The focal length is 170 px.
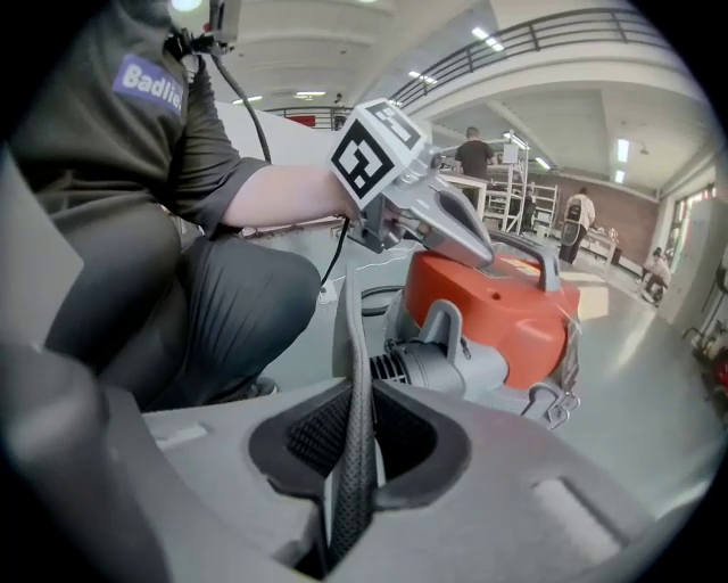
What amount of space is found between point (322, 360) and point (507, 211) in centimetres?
306.9

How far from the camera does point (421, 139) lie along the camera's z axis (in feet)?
0.41

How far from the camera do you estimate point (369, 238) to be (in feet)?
0.77

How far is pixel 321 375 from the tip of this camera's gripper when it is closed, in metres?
0.52

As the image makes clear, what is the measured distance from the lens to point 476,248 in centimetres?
15.5

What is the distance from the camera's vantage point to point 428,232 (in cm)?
16.5

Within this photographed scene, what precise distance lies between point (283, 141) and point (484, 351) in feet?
14.13

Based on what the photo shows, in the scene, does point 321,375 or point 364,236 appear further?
point 321,375

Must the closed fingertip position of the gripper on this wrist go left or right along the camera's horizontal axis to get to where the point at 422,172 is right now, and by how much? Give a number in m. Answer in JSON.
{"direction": "right", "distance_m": 0.062}

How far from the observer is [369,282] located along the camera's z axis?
109.8 centimetres

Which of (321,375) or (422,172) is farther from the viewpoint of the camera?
(321,375)

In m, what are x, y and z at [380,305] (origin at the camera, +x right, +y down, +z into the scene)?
(0.072, 0.068, 0.865)

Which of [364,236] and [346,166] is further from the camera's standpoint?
[364,236]

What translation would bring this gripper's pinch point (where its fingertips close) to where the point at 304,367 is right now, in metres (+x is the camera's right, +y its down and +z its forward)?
(-0.217, 0.217, 0.466)

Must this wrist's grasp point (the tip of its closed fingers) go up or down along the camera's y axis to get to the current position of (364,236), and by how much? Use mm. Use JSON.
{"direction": "up", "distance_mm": 133}

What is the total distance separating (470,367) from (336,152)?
239mm

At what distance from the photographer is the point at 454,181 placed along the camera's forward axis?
1291 millimetres

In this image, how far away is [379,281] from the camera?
1108mm

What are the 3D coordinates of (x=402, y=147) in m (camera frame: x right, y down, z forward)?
(0.029, -0.118, 0.114)

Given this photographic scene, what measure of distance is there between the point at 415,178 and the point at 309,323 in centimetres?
74.5

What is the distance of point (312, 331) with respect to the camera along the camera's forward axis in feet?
2.38

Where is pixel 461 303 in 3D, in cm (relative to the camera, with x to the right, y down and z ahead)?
(8.6, 1.0, 14.5)

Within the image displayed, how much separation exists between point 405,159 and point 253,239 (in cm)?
387.3

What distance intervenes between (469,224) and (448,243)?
0.134 feet

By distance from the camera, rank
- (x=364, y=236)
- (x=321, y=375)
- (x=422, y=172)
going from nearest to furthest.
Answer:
(x=422, y=172) → (x=364, y=236) → (x=321, y=375)

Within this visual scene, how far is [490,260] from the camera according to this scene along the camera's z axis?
15.8 centimetres

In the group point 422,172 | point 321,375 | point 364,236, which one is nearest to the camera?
point 422,172
